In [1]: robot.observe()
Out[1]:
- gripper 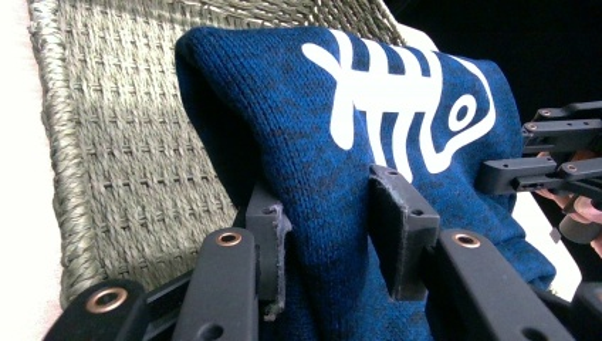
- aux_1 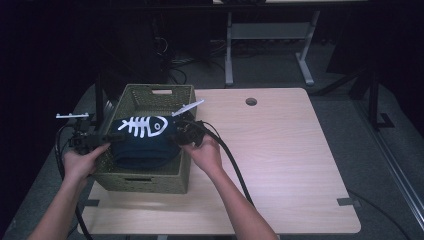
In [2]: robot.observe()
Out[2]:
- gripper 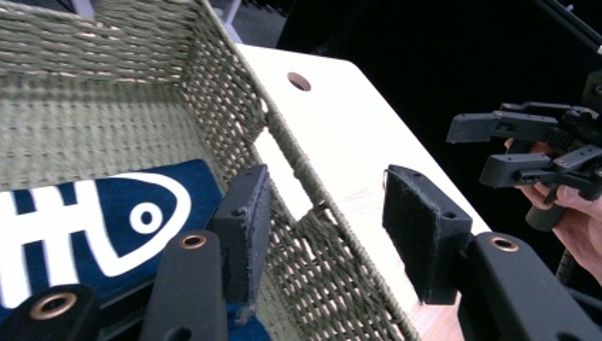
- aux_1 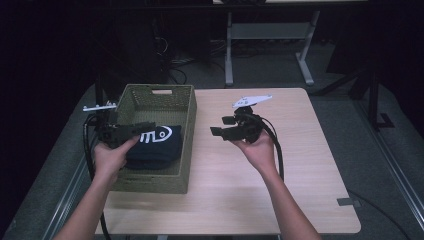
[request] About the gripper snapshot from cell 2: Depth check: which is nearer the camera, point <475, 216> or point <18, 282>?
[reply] point <18, 282>
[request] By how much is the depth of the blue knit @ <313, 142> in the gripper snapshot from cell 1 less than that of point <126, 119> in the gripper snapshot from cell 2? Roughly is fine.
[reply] 22 cm
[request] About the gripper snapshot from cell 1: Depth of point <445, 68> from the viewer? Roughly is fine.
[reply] roughly 16 cm
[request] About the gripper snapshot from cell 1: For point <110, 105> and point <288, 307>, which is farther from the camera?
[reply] point <110, 105>
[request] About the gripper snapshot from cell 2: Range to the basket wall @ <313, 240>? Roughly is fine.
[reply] roughly 23 cm
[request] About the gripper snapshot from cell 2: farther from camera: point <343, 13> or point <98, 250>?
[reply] point <343, 13>
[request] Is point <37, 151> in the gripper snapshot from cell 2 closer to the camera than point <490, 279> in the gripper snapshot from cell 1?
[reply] no
